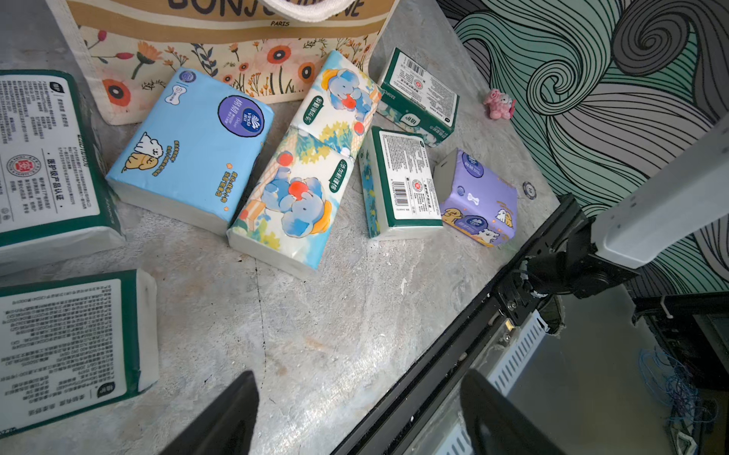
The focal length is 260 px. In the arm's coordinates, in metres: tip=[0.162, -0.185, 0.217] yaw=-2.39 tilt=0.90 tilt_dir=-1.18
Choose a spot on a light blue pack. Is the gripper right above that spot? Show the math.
Light blue pack: at (193, 146)
Where the gripper would land: (282, 348)
Error right in the picture ≈ -0.107 m
Error up in the picture ≈ 0.174 m
Picture right, in the arm's axes = (cos(yaw), sin(yaw)) = (cos(-2.39), sin(-2.39)) = (-0.731, -0.683)
Picture up, in the arm's axes = (-sin(yaw), cos(yaw)) = (0.683, -0.731)
Move = error right × picture right + error up × picture up = -0.107 × (-0.731, -0.683) + 0.174 × (0.683, -0.731) = (0.197, -0.054) m
Target = tip + move = (0.162, -0.185) + (0.197, -0.054) = (0.359, -0.239) m
Length of the move = √(0.197² + (-0.054)²) = 0.204 m
Lined up (within 0.02 m)? 0.204 ≥ 0.02, so no
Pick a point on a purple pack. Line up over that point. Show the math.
Purple pack: at (478, 197)
Where the gripper would land: (282, 348)
Error right in the picture ≈ 0.268 m
Error up in the picture ≈ 0.197 m
Picture right, in the arm's axes = (cos(yaw), sin(yaw)) = (cos(-2.39), sin(-2.39)) = (-0.731, -0.683)
Picture up, in the arm's axes = (-sin(yaw), cos(yaw)) = (0.683, -0.731)
Move = error right × picture right + error up × picture up = 0.268 × (-0.731, -0.683) + 0.197 × (0.683, -0.731) = (-0.061, -0.327) m
Target = tip + move = (0.162, -0.185) + (-0.061, -0.327) = (0.101, -0.512) m
Length of the move = √((-0.061)² + (-0.327)²) = 0.333 m
Lined up to begin with (within 0.02 m)? 0.333 ≥ 0.02, so no
